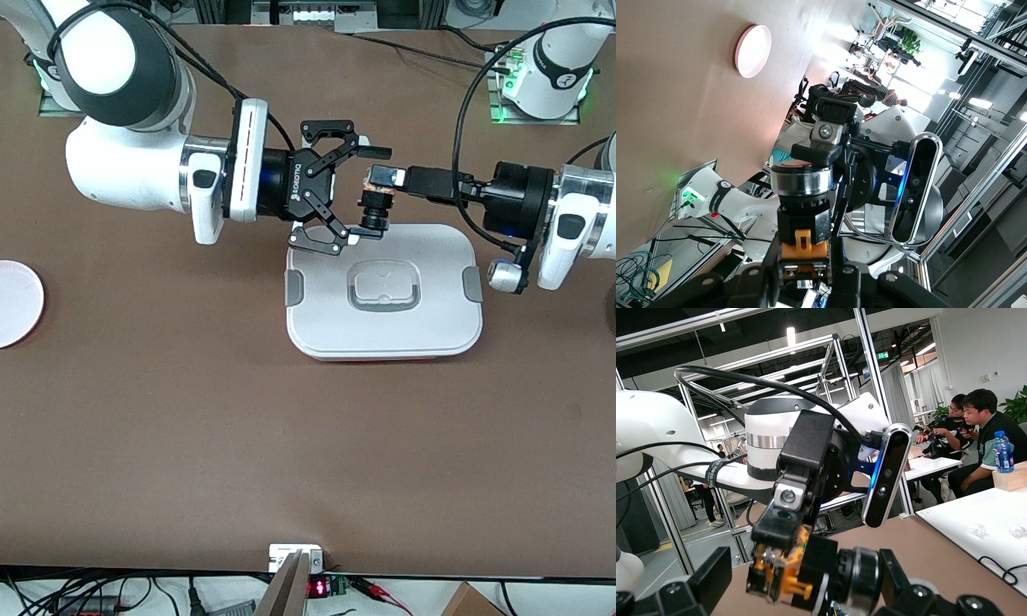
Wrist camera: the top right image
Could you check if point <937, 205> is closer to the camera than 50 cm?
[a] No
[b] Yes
[b] Yes
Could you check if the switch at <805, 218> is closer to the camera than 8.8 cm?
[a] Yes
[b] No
[b] No
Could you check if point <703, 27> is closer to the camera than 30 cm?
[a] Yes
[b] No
[b] No
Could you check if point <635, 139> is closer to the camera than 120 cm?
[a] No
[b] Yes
[b] Yes
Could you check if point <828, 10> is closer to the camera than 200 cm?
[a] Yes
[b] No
[a] Yes
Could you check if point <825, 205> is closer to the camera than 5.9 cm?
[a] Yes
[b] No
[b] No
